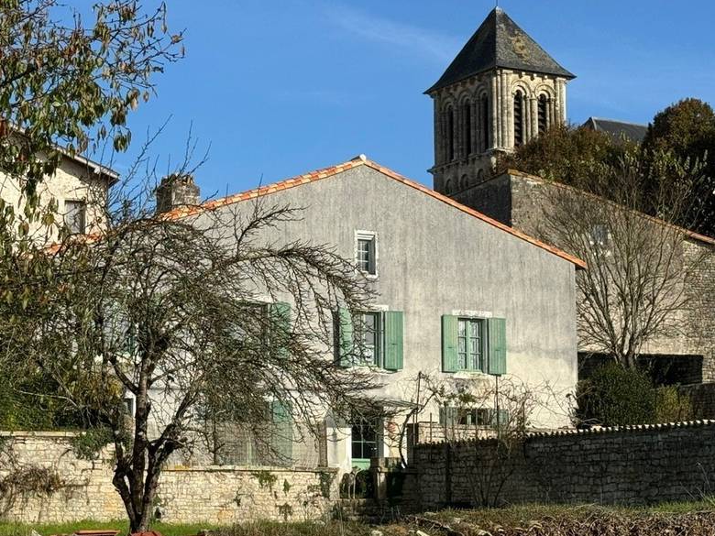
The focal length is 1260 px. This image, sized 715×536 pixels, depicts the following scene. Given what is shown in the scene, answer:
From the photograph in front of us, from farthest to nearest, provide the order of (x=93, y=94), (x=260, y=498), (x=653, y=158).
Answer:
(x=653, y=158) → (x=260, y=498) → (x=93, y=94)

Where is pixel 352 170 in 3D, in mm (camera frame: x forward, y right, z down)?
(27168, -110, -2090)

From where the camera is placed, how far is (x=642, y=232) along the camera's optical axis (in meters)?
33.5

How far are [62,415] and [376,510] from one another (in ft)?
20.6

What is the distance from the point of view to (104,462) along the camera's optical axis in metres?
21.4

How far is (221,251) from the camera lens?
1306 centimetres

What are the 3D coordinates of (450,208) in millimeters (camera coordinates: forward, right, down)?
(28061, 2060, -1320)

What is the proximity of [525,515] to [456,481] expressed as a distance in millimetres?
13298

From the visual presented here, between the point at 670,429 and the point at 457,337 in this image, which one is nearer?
the point at 670,429

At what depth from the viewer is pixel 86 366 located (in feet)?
39.0

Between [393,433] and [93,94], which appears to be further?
[393,433]

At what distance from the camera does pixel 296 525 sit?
9.94 meters

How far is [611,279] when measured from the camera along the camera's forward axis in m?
33.8

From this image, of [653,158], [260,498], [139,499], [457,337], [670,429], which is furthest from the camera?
[653,158]

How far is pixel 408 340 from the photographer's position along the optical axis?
89.1 ft

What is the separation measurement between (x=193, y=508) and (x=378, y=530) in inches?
499

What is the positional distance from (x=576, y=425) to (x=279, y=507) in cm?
831

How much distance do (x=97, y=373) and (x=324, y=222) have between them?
14453 millimetres

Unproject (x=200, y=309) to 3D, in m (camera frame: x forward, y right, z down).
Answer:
(12.14, -1.52, 0.40)

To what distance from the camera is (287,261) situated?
13189 mm

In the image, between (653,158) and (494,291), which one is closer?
(494,291)

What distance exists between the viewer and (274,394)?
12698 mm

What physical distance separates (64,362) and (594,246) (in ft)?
78.4
